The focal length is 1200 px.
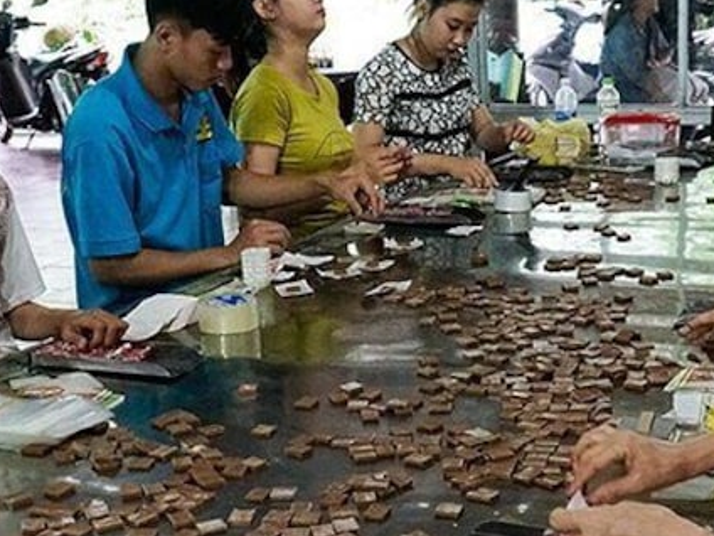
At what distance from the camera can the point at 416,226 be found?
361 cm

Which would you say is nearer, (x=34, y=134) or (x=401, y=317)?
(x=401, y=317)

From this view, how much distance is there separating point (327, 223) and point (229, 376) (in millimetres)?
1465

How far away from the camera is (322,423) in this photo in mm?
2062

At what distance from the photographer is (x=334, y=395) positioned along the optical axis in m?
2.17

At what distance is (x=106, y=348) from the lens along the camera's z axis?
246cm

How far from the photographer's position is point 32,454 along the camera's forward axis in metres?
1.98

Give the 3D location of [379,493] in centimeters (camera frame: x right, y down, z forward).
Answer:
(3, 33, 175)

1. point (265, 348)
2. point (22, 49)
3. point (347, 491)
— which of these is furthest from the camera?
point (22, 49)

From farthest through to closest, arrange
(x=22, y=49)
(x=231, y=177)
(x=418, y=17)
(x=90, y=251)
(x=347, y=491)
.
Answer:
(x=22, y=49) > (x=418, y=17) > (x=231, y=177) > (x=90, y=251) > (x=347, y=491)

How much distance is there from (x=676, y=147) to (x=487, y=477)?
3.29 metres

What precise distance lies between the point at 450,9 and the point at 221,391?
2.50m

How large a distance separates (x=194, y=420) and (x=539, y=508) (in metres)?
0.67

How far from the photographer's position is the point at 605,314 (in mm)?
2581

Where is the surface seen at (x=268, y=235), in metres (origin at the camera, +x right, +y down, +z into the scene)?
(-0.22, -0.08, 3.11)

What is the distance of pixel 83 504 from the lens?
1780mm

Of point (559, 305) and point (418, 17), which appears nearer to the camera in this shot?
point (559, 305)

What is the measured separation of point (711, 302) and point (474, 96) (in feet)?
7.62

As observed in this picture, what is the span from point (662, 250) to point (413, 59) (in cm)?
164

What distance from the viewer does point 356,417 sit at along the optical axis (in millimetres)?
2081

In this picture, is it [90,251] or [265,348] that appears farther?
[90,251]

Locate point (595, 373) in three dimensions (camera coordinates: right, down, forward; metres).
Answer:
(0.45, 0.20, 2.21)

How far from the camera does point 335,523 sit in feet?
5.44
